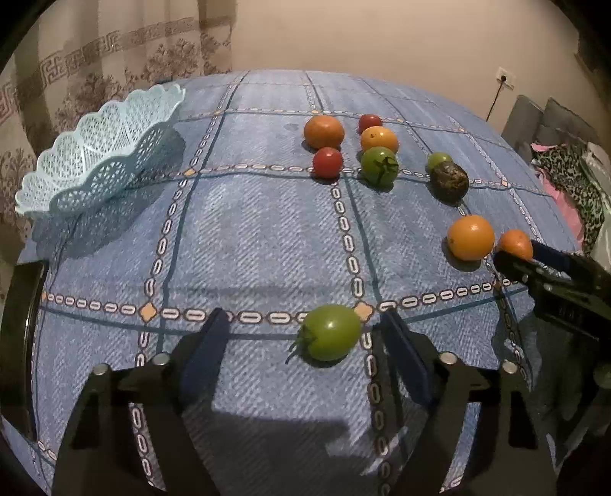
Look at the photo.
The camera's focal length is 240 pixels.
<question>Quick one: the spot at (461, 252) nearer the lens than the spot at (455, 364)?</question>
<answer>no</answer>
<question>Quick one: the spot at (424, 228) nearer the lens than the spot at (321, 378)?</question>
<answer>no</answer>
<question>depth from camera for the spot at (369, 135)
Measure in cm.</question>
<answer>19.3</answer>
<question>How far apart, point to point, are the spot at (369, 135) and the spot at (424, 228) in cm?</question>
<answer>9.8</answer>
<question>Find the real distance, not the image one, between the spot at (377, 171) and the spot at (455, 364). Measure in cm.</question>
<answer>15.5</answer>
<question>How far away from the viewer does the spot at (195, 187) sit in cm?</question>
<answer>17.3</answer>
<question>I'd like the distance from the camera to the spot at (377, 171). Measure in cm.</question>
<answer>17.8</answer>
